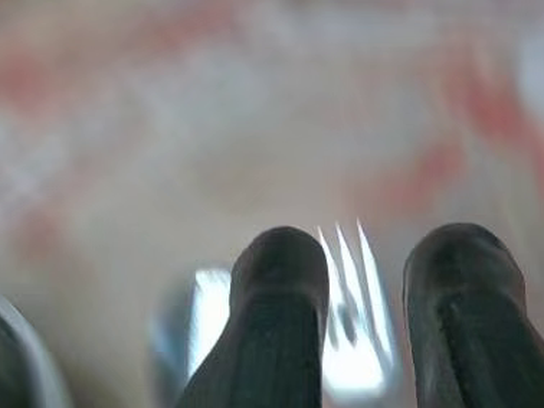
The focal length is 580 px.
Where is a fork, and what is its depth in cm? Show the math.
Location: (361, 365)
Edges: (334, 405), (397, 401)
Apparent size = sqrt((397 - 334)**2 + (405 - 401)**2) = 63 px
True size ~ 1.6 cm
Depth = focal length * true size / apparent size = 580 * 1.6 / 63 = 14.7 cm
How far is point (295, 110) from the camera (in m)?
0.247
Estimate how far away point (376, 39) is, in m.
0.270
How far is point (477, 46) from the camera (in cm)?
25.2
